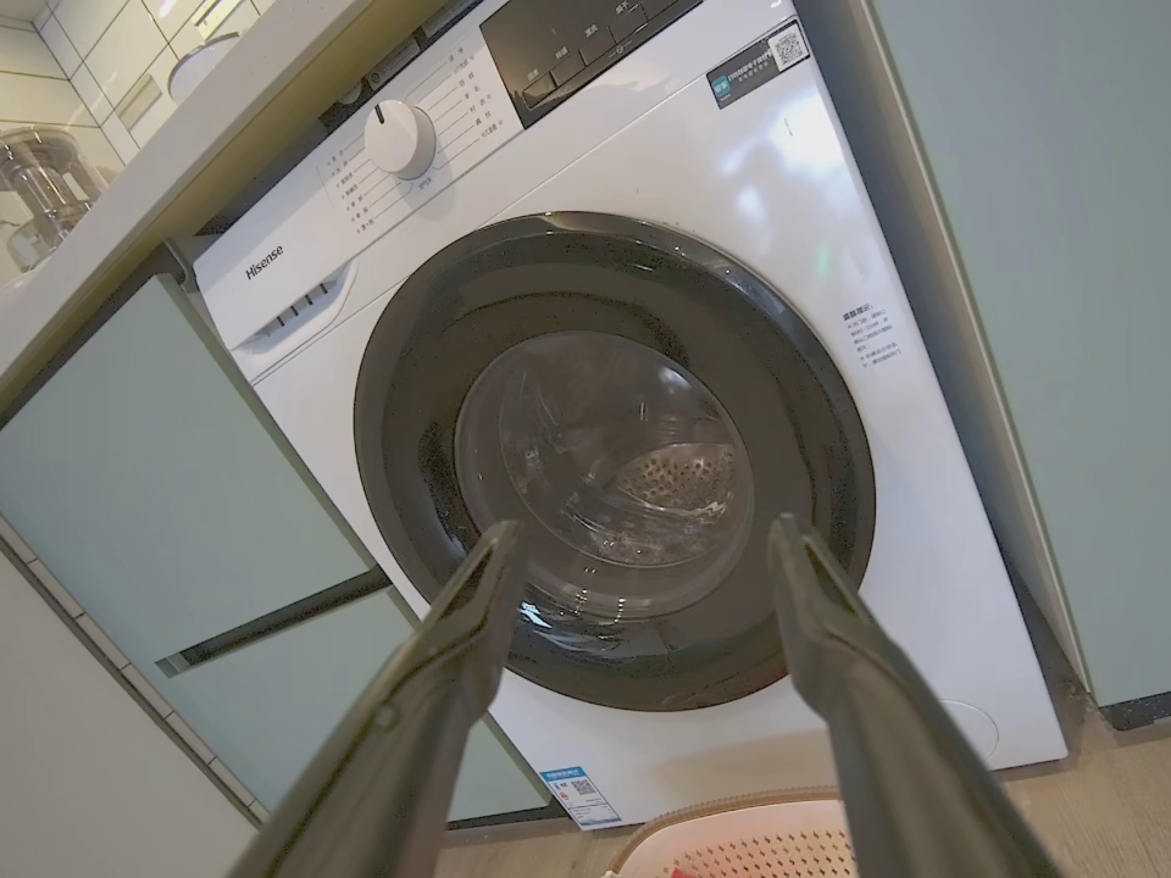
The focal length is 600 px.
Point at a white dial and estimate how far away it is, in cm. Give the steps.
Location: (400, 138)
Edges: (365, 126), (434, 153)
Size in the image = √((434 - 365)² + (153 - 126)²) = 74 px
Physical size ≈ 6.1 cm
Distance = focal length × physical size / size in the image = 600 × 6.1 / 74 = 49.5 cm
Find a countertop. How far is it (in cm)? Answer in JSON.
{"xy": [144, 207], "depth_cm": 51.6}
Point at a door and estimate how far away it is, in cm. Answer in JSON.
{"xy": [614, 459], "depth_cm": 57.6}
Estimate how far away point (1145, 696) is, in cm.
54.8
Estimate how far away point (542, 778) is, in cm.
77.3
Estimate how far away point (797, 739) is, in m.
0.651
